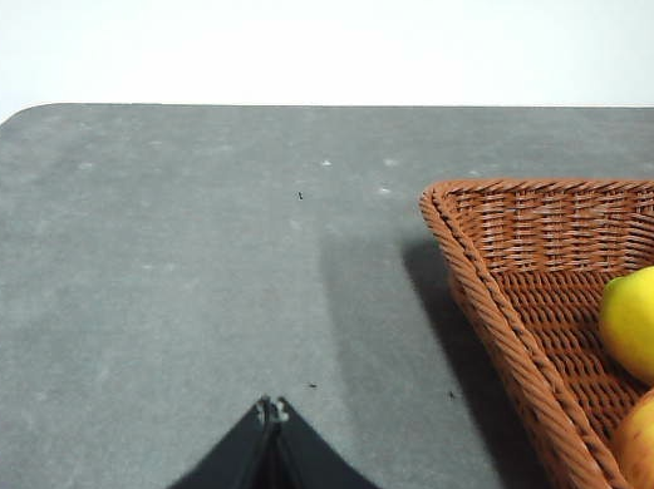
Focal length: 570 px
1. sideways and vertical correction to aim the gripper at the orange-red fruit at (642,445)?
Right by 13.5 centimeters, down by 5.1 centimeters.
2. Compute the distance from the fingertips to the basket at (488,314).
15.6 centimeters.
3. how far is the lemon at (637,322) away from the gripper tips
22.4 centimeters.
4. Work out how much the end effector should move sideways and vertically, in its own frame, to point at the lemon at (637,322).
Right by 17.4 centimeters, down by 3.3 centimeters.
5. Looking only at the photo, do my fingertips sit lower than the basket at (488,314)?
Yes.
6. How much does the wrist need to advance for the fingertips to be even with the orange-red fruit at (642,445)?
6.2 centimeters.
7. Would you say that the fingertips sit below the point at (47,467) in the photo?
No.
